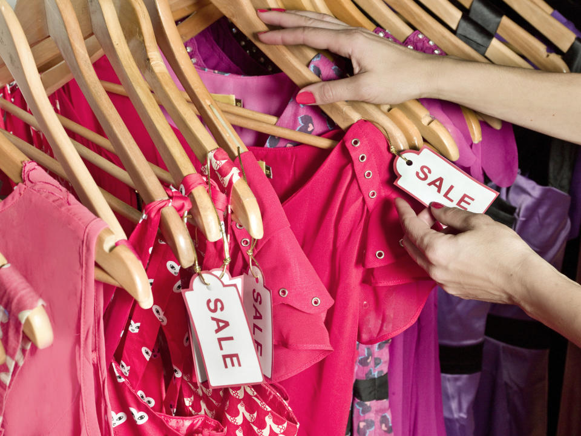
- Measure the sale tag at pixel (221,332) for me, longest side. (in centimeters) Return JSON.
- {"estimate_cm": 9.0}
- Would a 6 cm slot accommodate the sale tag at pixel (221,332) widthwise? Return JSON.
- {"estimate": true}
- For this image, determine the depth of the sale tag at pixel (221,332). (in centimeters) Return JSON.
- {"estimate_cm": 55.0}
